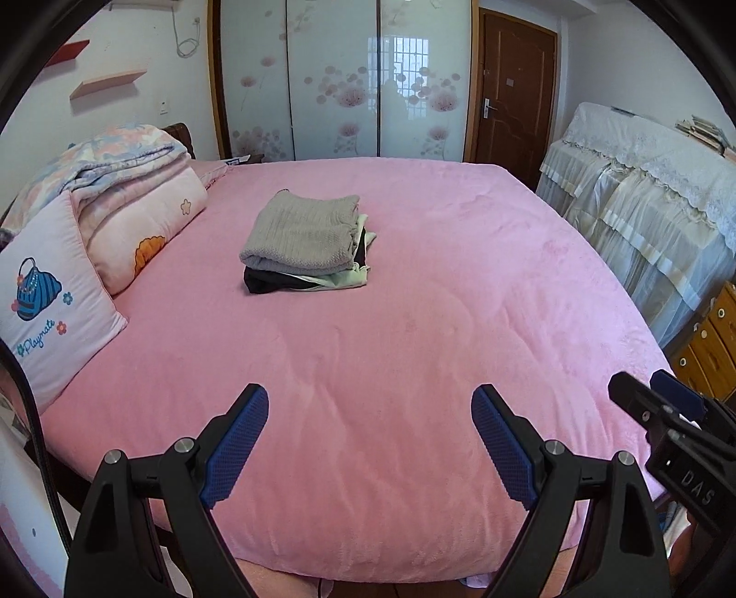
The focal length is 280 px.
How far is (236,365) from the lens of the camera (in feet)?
1.600

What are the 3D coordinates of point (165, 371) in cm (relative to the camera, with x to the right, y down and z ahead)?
(-41.4, 12.7, 46.5)

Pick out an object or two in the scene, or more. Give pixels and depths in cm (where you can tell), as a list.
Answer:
- pink pillow (51,295)
- floral wardrobe (341,83): 170.9 cm
- pink bed (414,322): 55.3 cm
- lace-covered cabinet (653,203)
- brown door (511,88): 195.3 cm

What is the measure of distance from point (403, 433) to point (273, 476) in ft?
0.667

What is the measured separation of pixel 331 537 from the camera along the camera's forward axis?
28.1 centimetres

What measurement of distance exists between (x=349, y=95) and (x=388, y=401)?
231.6 cm

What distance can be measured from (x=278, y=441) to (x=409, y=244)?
608mm

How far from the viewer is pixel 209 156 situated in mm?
1850

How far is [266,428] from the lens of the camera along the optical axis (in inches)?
15.66

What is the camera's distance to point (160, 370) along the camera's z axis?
1.530 ft

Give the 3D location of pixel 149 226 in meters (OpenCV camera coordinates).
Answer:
(-0.694, -0.269, 0.675)

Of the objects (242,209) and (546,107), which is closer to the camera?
(242,209)

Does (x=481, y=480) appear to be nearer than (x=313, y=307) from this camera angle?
Yes

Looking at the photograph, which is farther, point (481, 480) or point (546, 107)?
point (546, 107)

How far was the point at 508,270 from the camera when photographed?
0.680m

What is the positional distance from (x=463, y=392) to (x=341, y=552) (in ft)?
1.031

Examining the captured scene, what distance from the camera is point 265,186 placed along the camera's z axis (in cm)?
123.4

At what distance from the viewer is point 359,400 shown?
435mm
